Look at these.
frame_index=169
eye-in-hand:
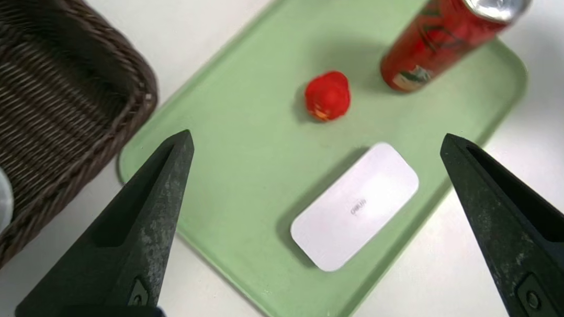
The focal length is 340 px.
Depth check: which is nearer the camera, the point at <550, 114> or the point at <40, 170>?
point at <40, 170>

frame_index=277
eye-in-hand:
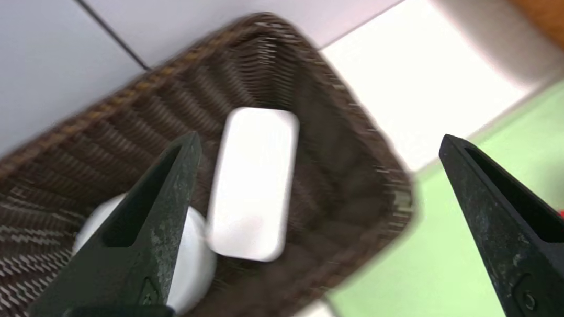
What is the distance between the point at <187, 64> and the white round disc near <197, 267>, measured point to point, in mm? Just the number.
159

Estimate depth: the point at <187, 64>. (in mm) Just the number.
259

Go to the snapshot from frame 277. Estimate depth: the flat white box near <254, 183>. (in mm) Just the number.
283

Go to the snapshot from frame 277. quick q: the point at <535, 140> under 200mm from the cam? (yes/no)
No.

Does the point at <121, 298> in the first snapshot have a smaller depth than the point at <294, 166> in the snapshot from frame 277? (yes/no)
Yes.

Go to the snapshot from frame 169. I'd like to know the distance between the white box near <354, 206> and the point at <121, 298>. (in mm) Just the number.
258

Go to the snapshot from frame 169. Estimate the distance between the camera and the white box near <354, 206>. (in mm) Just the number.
307

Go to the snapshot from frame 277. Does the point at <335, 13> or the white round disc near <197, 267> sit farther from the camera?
point at <335, 13>

